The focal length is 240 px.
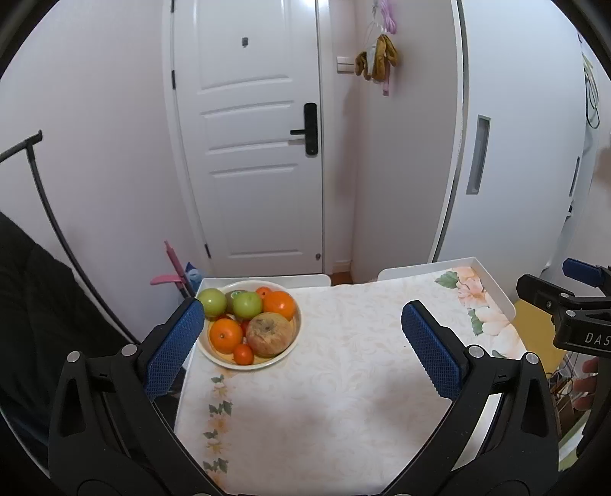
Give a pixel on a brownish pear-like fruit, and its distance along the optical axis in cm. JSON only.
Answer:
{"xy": [269, 334], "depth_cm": 31.2}

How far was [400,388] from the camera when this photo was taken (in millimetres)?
276

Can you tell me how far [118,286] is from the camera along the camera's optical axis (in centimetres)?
63.4

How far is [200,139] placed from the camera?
1.07 m

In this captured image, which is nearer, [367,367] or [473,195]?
[367,367]

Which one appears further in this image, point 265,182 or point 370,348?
point 265,182

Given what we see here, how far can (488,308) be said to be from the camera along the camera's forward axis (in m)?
0.37

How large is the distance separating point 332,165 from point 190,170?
76.8cm

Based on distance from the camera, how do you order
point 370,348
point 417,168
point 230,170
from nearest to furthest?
1. point 370,348
2. point 417,168
3. point 230,170

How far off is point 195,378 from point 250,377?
0.09 meters

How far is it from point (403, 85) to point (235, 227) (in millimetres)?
1149

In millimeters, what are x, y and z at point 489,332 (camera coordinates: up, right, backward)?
(-194, 364, -323)

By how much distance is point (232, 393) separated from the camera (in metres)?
0.28

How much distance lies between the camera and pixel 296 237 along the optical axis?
142.5cm

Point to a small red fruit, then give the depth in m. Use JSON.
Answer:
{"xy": [244, 354], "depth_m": 0.309}

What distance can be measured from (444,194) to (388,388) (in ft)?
1.38

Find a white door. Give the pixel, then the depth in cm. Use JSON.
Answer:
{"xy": [248, 152], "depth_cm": 113.8}

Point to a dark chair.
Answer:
(30, 304)

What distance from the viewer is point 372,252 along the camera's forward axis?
107.0 cm

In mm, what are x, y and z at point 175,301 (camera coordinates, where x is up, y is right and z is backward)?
(-350, -663, -1050)

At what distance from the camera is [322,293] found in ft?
1.52
